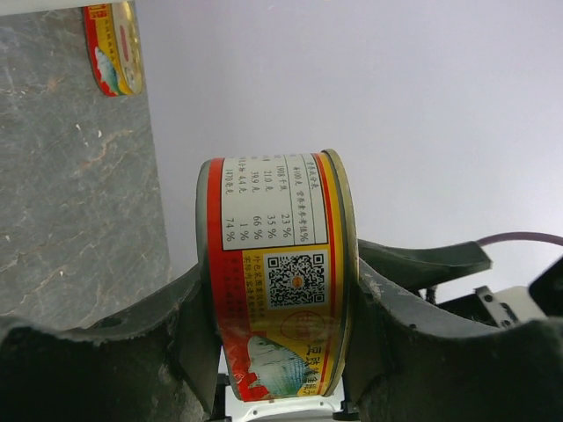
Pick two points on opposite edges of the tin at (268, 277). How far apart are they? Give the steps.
Physical size ~ 4.6 cm
Edge pixels: (203, 282), (357, 271)
Size in the image = sqrt((357 - 203)**2 + (282 - 271)**2) = 154 px
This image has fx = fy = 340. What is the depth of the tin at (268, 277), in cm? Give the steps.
Distance from the camera = focal length * physical size / size in the image = 340 * 4.6 / 154 = 10.2 cm
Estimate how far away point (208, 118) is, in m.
0.702
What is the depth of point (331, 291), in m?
0.094
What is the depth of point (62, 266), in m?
0.383
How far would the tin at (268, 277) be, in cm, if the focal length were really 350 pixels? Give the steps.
Distance from the camera = focal length * physical size / size in the image = 350 * 4.6 / 154 = 10.5 cm
